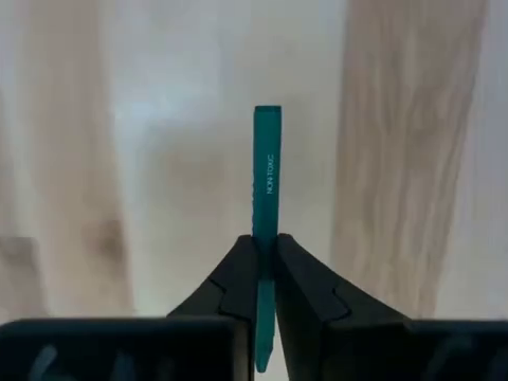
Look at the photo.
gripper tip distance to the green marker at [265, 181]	0.029 m
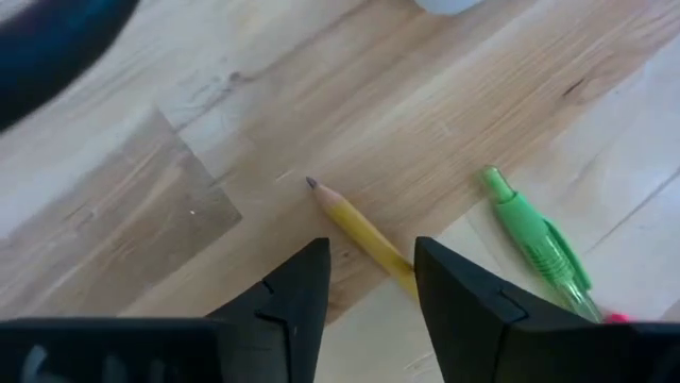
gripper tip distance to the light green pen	0.053 m
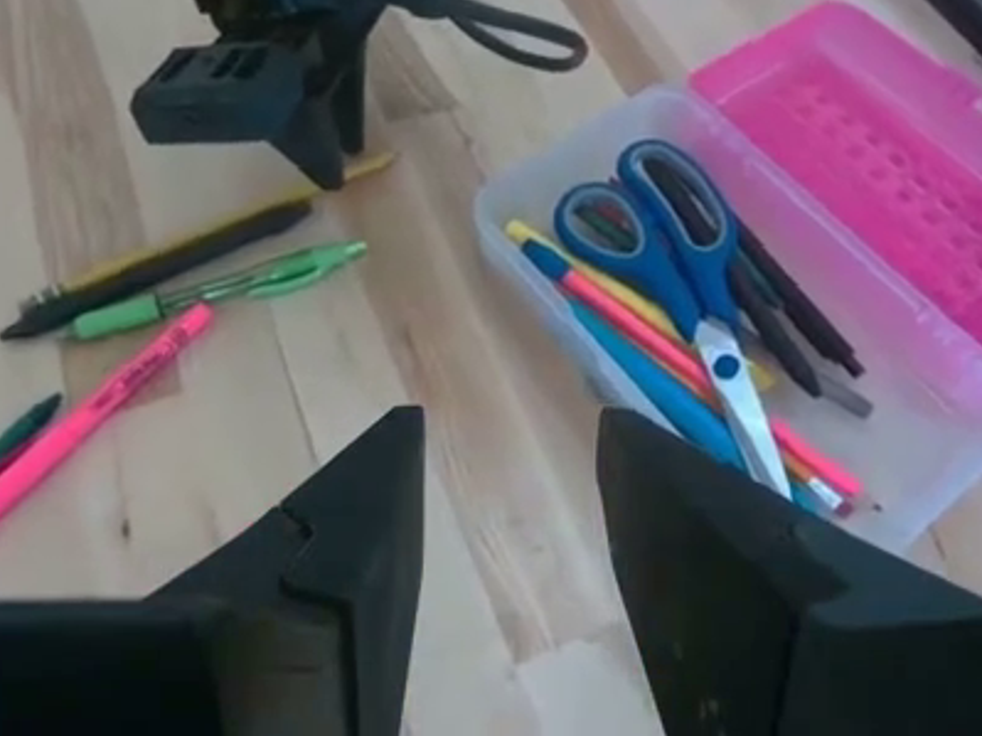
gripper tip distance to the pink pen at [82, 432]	0.261 m
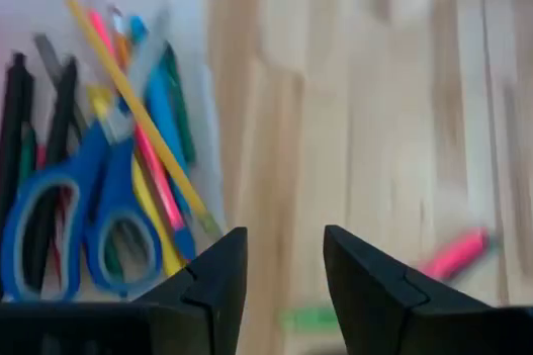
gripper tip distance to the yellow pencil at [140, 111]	0.130 m
